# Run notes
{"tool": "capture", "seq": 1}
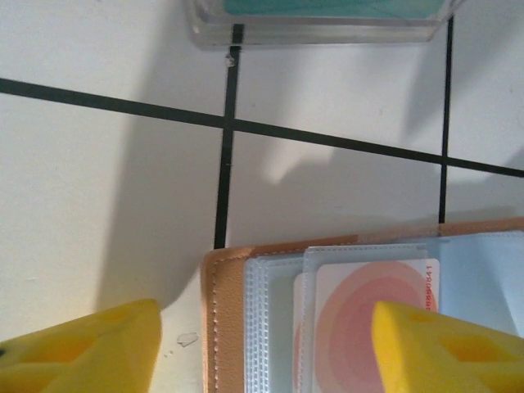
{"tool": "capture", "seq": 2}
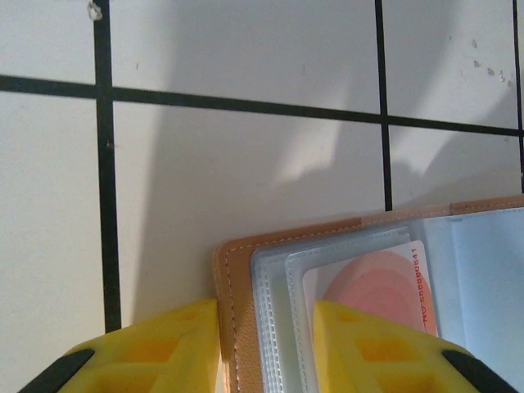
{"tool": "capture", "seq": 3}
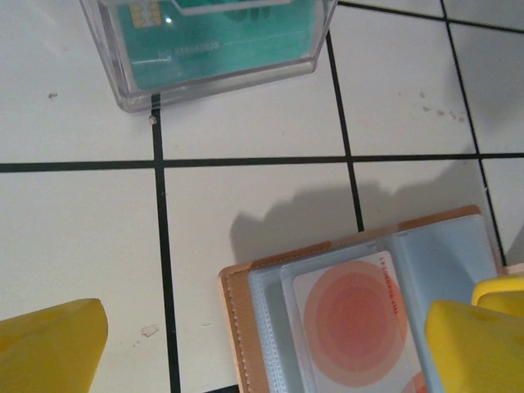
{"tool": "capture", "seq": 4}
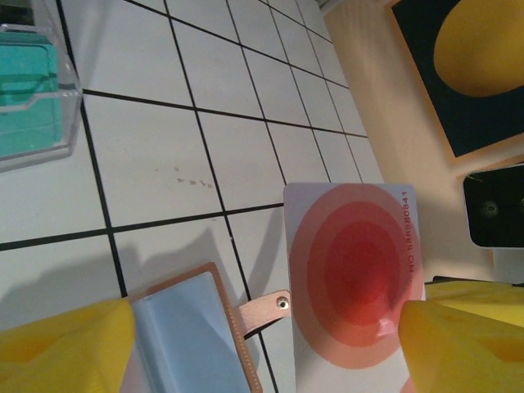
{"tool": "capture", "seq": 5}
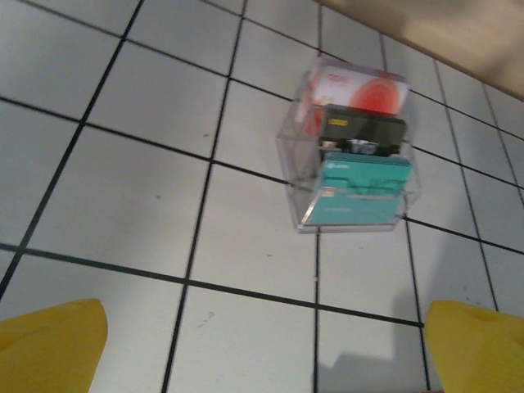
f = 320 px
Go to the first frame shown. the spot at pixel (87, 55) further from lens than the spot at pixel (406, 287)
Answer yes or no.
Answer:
no
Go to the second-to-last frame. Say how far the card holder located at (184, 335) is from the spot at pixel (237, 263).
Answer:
7.9 cm
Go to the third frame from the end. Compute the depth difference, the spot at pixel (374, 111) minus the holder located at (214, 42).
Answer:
5.0 cm
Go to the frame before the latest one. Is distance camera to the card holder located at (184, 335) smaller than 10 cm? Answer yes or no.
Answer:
no
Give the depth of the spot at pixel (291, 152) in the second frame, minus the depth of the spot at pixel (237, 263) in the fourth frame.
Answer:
-16.5 cm
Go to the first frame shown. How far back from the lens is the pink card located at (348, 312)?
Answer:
10.9 cm
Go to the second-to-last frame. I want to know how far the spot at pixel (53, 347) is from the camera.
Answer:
6.5 cm
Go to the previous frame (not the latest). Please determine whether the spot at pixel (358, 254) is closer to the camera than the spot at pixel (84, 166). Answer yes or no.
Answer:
yes
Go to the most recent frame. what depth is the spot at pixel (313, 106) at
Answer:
25.7 cm
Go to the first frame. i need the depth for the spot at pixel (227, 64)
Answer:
10.7 cm
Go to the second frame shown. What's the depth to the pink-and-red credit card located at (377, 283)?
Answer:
10.6 cm
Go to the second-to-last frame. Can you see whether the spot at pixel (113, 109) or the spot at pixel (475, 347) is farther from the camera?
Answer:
the spot at pixel (113, 109)
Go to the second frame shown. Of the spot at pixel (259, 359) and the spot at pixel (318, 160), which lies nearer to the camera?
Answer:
the spot at pixel (259, 359)
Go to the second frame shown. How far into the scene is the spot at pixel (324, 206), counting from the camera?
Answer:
11.3 cm
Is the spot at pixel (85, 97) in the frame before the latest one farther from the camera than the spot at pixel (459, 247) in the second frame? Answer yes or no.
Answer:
yes
